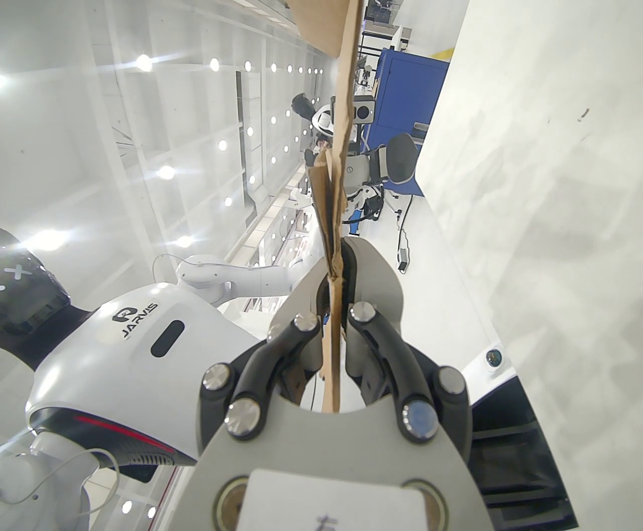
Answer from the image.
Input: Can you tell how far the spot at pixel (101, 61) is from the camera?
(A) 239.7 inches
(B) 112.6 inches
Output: (B)
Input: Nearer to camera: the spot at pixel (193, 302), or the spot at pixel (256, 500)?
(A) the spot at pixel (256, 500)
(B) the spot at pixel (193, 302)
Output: (A)
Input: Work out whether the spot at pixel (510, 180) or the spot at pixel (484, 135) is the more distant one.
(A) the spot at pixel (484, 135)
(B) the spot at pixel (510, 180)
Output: (A)
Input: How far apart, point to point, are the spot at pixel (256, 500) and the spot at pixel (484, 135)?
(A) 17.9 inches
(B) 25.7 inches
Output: (A)
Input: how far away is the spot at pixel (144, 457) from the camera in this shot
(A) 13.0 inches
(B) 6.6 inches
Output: (A)
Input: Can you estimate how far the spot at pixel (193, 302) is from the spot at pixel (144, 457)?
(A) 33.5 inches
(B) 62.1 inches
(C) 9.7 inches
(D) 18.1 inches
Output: (C)
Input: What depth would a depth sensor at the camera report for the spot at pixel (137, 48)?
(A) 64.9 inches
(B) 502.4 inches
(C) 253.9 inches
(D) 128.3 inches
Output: (D)
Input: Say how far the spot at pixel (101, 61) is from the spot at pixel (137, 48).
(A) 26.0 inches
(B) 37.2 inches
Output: (A)
